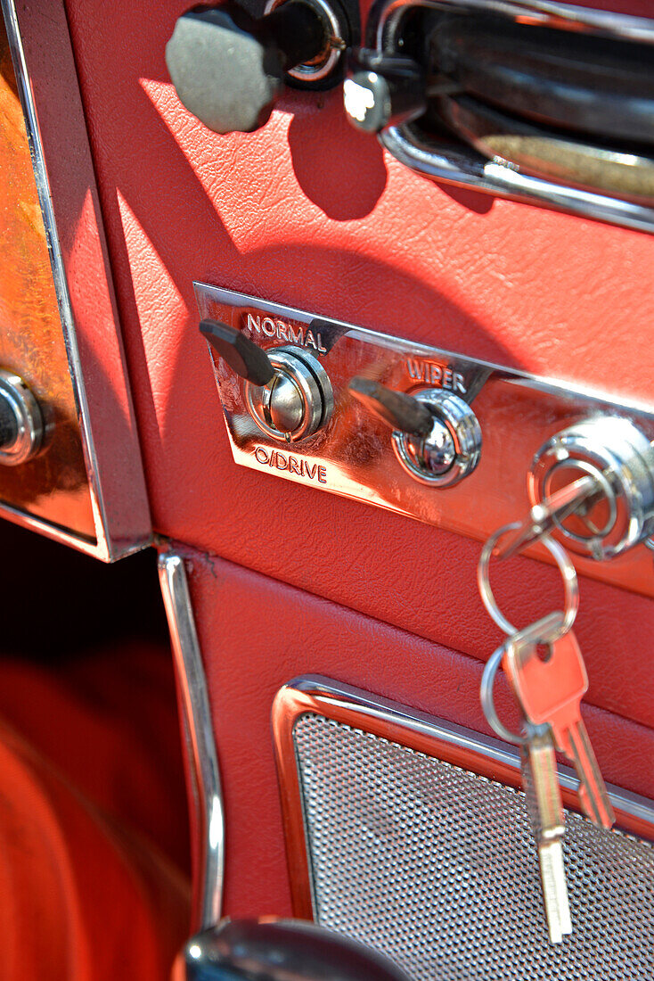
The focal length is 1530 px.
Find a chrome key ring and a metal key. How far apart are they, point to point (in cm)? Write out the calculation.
Chrome key ring: at (563, 570), depth ≈ 31.7 cm
Metal key: at (546, 826), depth ≈ 32.6 cm
Offset in the image plane ≈ 5.5 cm
Depth offset = 32.6 − 31.7 = 0.9 cm
Distance = √(offset in the image plane² + depth offset²) = √(5.5² + 0.9²) = 5.6 cm
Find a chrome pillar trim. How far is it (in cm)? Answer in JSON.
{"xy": [196, 743], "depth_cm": 46.3}
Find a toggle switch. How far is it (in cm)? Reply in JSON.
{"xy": [275, 383], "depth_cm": 36.6}
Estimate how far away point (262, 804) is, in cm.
46.0
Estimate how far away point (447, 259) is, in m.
0.333
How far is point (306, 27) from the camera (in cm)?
32.6
